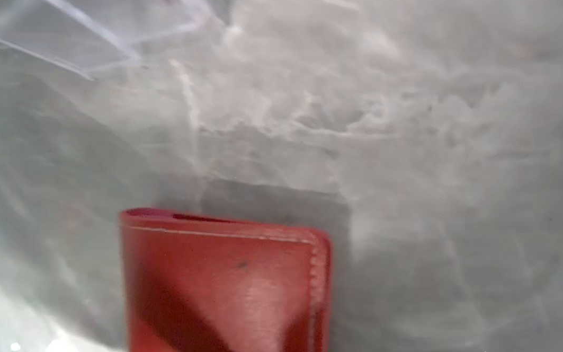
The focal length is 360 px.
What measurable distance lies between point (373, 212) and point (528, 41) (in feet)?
0.164

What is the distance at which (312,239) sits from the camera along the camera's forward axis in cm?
9.9

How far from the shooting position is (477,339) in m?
0.098

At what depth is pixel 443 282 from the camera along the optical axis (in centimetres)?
10.0

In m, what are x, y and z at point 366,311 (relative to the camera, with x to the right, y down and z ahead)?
(0.025, 0.039, 0.107)

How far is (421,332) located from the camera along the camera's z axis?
0.102m

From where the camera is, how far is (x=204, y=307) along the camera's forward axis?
0.108 meters

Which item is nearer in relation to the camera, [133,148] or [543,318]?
[543,318]

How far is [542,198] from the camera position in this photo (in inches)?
3.59

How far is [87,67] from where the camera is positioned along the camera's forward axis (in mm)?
137

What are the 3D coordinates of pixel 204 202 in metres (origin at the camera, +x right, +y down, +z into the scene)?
(-0.027, 0.009, 0.123)

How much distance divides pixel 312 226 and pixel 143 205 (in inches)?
2.63

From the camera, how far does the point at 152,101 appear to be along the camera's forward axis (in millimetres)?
128

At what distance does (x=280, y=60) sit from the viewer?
0.111 m

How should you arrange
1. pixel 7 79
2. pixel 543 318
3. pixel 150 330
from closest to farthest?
1. pixel 543 318
2. pixel 150 330
3. pixel 7 79

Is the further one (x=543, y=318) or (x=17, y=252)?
(x=17, y=252)

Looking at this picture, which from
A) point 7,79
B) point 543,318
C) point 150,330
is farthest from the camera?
point 7,79

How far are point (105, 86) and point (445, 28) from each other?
0.113 metres

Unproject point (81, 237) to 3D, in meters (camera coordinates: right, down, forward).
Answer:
(-0.087, 0.025, 0.147)

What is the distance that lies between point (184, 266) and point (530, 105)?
0.099m

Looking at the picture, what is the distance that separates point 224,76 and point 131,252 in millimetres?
63

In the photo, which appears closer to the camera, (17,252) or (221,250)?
(221,250)

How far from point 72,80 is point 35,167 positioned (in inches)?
1.75
